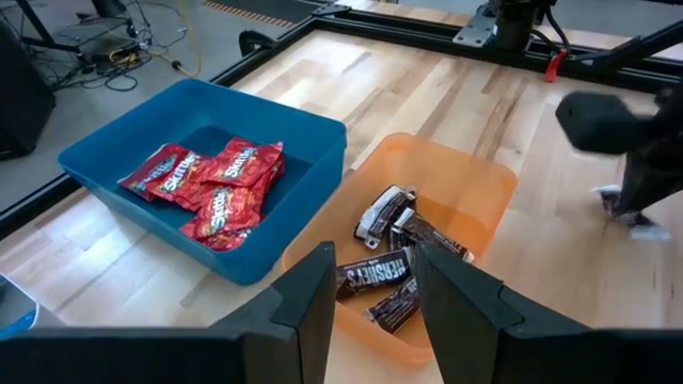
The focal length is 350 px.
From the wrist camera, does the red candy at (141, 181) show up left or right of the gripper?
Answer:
left
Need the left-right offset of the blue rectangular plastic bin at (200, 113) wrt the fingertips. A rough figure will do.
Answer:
left 0.21 meters
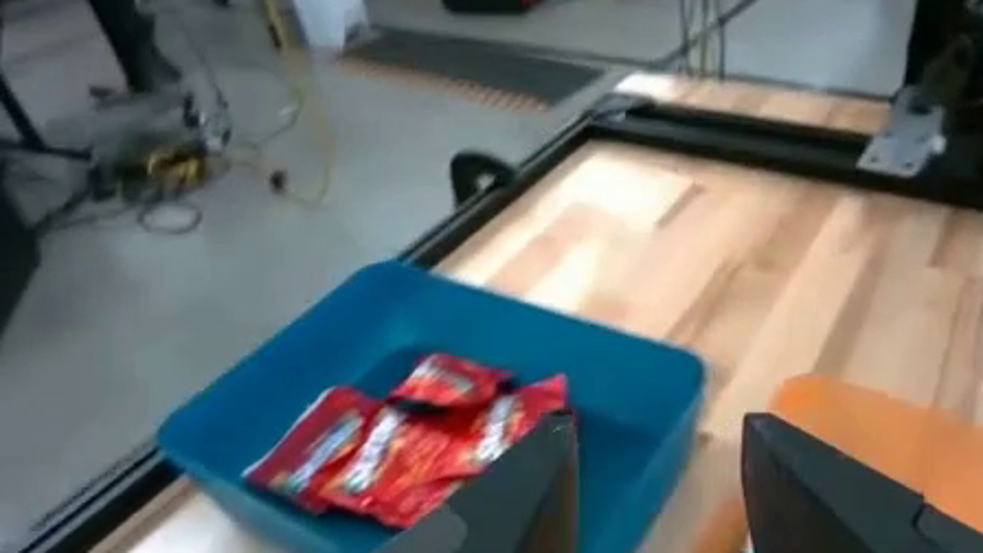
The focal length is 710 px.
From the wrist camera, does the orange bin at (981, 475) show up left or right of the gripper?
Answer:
right
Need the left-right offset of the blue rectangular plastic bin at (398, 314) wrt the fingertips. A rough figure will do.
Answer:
left 0.15 meters
